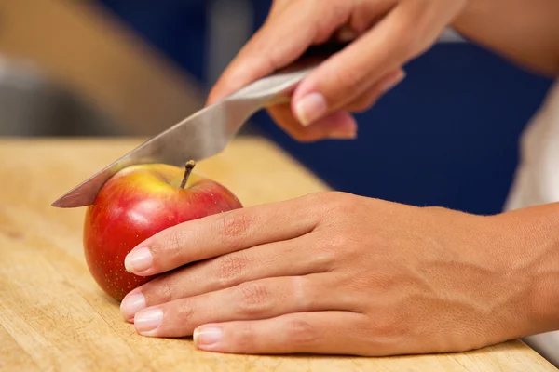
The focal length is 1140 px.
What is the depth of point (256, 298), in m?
0.482
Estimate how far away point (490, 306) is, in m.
0.501
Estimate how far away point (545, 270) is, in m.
0.508
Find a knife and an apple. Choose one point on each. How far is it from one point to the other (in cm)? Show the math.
Knife: at (206, 126), depth: about 57.4 cm
Apple: at (144, 217), depth: about 50.3 cm
Difference in the image plane: about 4.9 cm
Depth difference = 57.4 - 50.3 = 7.1 cm
Total distance = sqrt(difference in the image plane^2 + depth difference^2) = sqrt(4.9^2 + 7.1^2) = 8.6 cm
